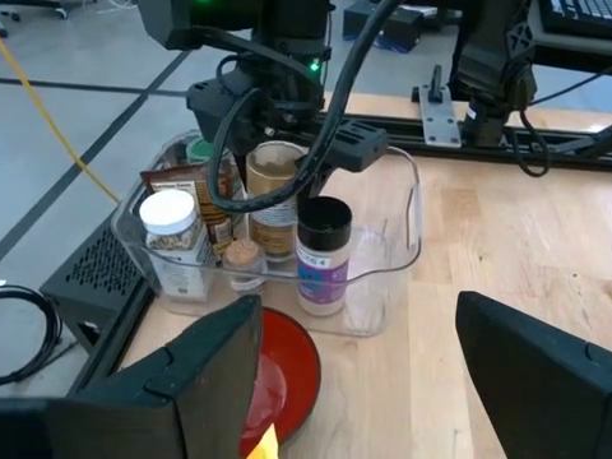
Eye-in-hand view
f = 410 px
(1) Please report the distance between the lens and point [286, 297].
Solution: The camera is 411 mm from point [286, 297].
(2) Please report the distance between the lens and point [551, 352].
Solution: The camera is 69 mm from point [551, 352].
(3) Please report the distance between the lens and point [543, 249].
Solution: The camera is 456 mm from point [543, 249].
